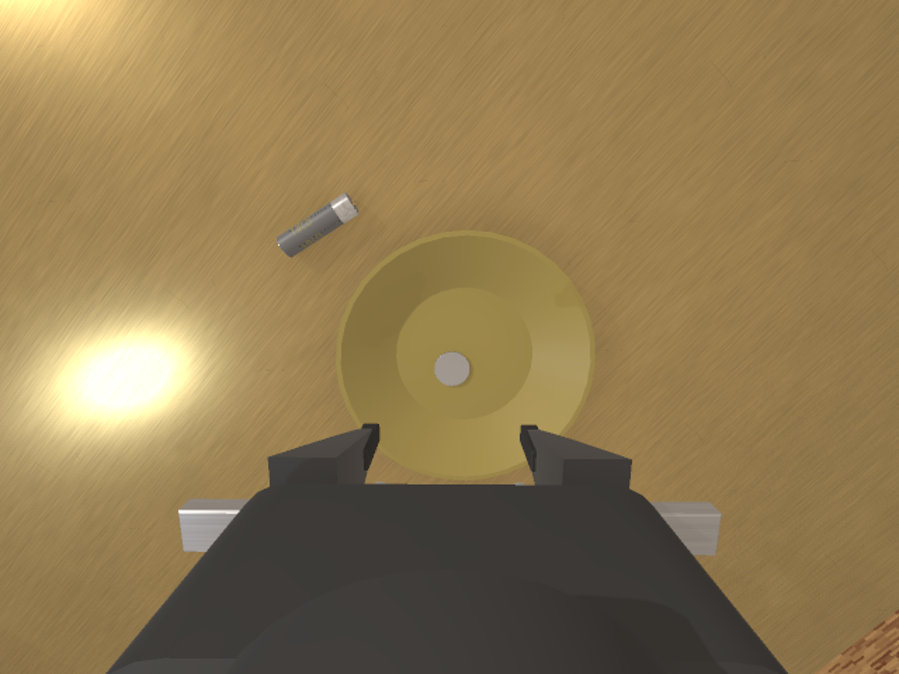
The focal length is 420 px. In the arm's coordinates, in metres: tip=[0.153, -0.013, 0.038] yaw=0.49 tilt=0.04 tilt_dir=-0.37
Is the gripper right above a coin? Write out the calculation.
Coin: pixel (451, 368)
Going straight down, the gripper lands at: (445, 355)
Offset right in the image ~ 0.004 m
Offset up in the image ~ -0.009 m
Image right, in the arm's axes = (cos(yaw), sin(yaw)) = (cos(0.49), sin(0.49)) = (0.882, 0.471)
Image up, in the arm's axes = (-sin(yaw), cos(yaw)) = (-0.471, 0.882)
Move = offset right * image right + offset up * image up = 0.004 * (0.882, 0.471) + (-0.009) * (-0.471, 0.882) = (0.008, -0.006) m
Target = tip + move = (0.153, -0.013) + (0.008, -0.006) = (0.161, -0.019) m
Length of the move = sqrt(0.008**2 + (-0.006)**2) = 0.010 m
Lined up (within 0.02 m)? 0.010 < 0.02, so yes
